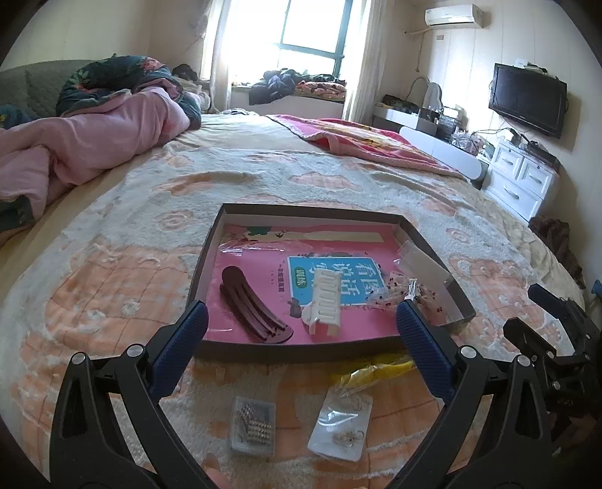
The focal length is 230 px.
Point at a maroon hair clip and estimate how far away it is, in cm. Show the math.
Pixel: (252, 307)
Edges: (237, 320), (261, 300)
Size in the image = √((261 - 237)² + (320 - 300)²) = 31 px
Actual size ≈ 3.1 cm
Depth = focal length · actual size / size in the image = 230 · 3.1 / 31 = 23.0 cm
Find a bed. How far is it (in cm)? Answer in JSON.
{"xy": [113, 263], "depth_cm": 24.0}
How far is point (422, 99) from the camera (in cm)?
235.3
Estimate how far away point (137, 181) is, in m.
0.431
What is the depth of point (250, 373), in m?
0.171
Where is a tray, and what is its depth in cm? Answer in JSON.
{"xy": [301, 354], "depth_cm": 17.1}
